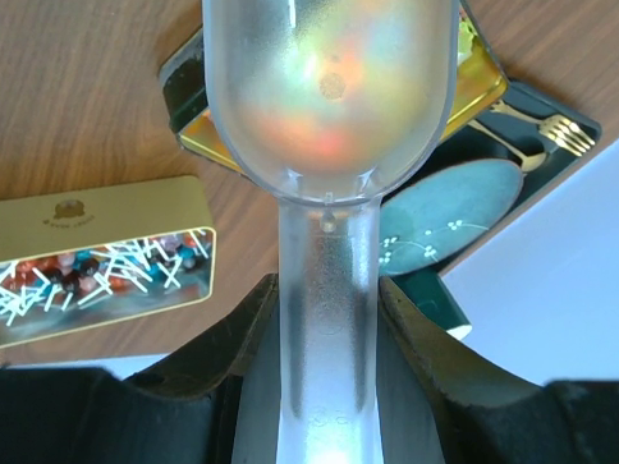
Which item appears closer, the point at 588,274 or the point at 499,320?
the point at 588,274

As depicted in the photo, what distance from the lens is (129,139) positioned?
34.0 centimetres

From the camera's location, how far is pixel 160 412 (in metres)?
0.04

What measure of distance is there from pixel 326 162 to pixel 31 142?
0.885ft

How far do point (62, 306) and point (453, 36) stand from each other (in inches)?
15.57

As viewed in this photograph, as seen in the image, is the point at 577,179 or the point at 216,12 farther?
the point at 577,179

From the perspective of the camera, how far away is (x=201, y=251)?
1.448 feet

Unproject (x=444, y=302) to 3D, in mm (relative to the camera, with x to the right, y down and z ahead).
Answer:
(169, 88, 624)

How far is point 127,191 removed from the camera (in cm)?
36.7

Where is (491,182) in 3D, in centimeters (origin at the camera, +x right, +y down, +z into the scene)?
(19.9, -5.4, 53.8)

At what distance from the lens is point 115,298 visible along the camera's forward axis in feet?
1.44

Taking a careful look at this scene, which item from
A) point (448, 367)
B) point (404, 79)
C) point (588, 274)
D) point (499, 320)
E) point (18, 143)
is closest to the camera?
point (448, 367)

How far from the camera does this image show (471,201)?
1.865 feet

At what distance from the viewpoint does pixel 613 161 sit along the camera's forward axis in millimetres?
611

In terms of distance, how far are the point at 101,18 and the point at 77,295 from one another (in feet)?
0.78

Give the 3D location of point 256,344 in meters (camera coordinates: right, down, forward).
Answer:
(-0.009, 0.020, 0.090)

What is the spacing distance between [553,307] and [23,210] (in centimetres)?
61.4

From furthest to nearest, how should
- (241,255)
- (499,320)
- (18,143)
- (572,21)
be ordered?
(499,320) > (241,255) > (572,21) > (18,143)

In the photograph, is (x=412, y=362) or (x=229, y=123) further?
(x=229, y=123)

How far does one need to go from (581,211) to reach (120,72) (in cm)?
58.0

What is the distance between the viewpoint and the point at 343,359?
0.12 metres

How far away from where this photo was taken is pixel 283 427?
0.423 ft

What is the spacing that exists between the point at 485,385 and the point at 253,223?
41.4cm
